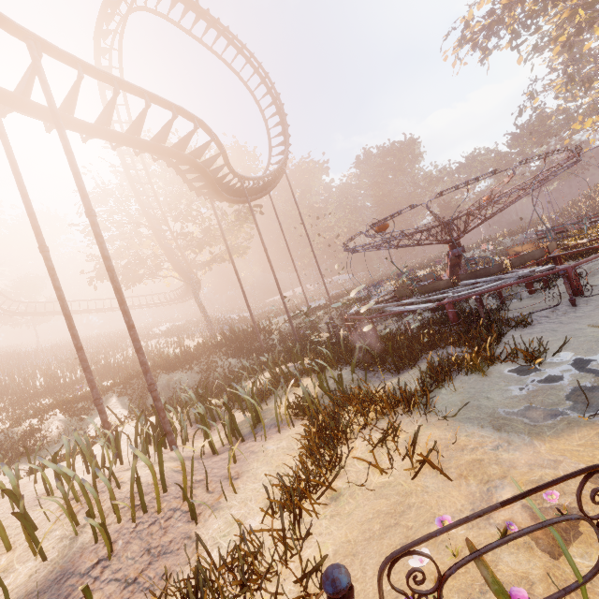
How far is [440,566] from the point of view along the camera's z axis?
251 cm

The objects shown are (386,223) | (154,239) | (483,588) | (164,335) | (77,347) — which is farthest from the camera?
(164,335)

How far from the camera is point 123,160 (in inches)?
768

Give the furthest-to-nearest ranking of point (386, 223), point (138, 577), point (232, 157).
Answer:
1. point (232, 157)
2. point (386, 223)
3. point (138, 577)

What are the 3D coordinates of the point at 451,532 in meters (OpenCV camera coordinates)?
(1.41, 2.16, 2.78)

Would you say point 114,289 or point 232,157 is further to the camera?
point 232,157

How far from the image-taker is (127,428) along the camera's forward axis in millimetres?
9203

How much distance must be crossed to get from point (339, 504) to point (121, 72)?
2291 cm

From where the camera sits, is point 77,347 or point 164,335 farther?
point 164,335

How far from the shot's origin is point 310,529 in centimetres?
307

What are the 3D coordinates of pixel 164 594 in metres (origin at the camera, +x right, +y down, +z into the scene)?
(-1.52, 3.32, 3.37)

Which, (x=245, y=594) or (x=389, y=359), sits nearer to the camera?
(x=245, y=594)

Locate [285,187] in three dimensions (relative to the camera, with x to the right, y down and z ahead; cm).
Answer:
(-341, -2808, 7519)

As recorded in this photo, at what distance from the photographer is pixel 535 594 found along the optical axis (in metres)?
2.10

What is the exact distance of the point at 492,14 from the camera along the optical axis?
2889 cm

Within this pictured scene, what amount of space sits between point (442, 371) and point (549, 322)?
3225mm

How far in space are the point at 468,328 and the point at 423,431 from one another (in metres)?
5.27

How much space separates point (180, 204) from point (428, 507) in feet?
94.8

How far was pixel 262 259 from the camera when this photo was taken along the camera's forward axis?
69750 millimetres

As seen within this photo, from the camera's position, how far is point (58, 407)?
13.5 m

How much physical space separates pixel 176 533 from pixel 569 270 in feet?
35.3

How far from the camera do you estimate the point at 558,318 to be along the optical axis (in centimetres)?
713

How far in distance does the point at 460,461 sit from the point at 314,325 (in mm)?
17335
